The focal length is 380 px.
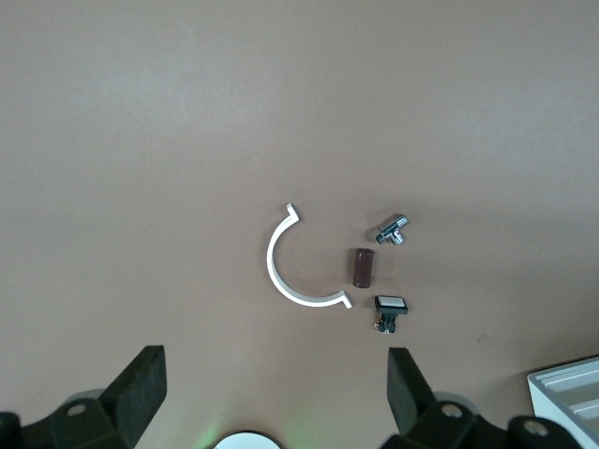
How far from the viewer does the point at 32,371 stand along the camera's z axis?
0.686 m

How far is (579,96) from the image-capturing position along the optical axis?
0.573m

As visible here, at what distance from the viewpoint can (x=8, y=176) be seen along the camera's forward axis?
0.610m

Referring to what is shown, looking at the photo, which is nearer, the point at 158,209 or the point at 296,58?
the point at 296,58

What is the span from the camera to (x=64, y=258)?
0.639 meters

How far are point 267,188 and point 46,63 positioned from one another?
386 mm

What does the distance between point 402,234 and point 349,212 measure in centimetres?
9.6

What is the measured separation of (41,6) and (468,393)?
947 millimetres

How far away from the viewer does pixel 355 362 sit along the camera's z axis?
67.3 centimetres

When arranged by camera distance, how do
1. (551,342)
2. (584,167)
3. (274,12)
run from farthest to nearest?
1. (551,342)
2. (584,167)
3. (274,12)

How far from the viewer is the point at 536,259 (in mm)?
629

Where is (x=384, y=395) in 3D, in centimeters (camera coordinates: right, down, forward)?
(15.5, 31.5, 68.8)

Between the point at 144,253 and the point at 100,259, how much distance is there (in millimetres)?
77

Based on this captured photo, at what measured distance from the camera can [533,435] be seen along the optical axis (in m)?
0.093

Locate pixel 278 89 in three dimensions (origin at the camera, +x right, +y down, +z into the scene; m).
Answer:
(-0.033, -0.207, 0.577)

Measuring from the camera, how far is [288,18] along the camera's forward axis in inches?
21.88

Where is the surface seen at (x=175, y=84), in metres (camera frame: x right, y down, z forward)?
(-0.190, -0.215, 0.577)

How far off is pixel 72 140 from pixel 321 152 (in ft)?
1.302

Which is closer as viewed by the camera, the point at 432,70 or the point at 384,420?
the point at 432,70

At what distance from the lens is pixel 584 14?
549 millimetres

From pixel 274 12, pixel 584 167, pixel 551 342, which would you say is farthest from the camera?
pixel 551 342

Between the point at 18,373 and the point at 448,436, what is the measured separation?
0.841m

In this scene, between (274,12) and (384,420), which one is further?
(384,420)
